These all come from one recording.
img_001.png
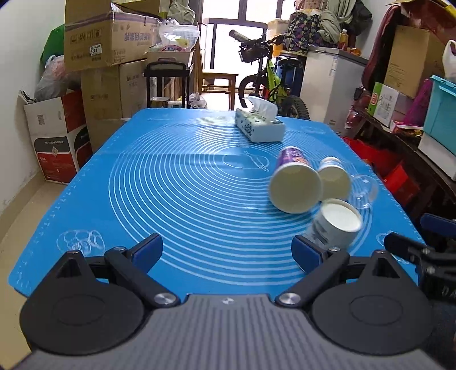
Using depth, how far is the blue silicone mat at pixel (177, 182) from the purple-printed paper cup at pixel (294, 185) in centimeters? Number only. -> 19.4
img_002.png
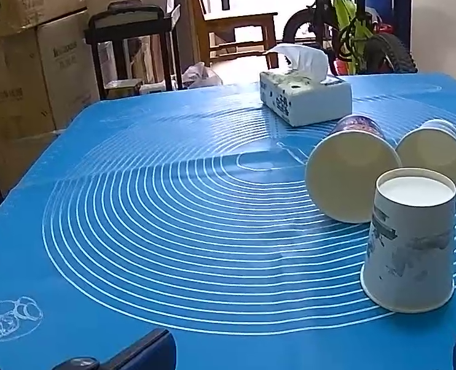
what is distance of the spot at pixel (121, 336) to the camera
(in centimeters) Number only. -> 29.7
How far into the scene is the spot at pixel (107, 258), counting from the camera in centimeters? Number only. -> 38.4
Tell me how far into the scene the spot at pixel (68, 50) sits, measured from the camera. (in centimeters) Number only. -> 103.1
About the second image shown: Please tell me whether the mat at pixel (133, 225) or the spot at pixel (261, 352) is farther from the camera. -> mat at pixel (133, 225)
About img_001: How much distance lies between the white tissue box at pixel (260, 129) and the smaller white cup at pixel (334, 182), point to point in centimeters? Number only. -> 23.2
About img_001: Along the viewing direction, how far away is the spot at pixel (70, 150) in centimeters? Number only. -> 84.3
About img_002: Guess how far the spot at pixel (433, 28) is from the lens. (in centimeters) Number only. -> 169.8
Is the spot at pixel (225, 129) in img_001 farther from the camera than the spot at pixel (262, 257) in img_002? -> yes
